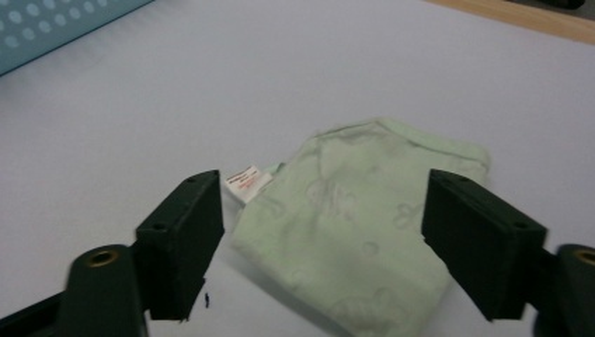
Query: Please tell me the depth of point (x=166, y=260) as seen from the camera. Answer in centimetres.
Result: 6.6 centimetres.
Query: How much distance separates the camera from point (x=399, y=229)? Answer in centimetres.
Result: 15.8 centimetres.
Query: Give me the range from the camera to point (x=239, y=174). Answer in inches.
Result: 7.6 inches.
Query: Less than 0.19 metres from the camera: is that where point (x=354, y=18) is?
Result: No.
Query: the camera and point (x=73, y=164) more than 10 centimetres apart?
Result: Yes.
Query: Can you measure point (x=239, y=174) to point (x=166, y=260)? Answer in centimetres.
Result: 12.9 centimetres.
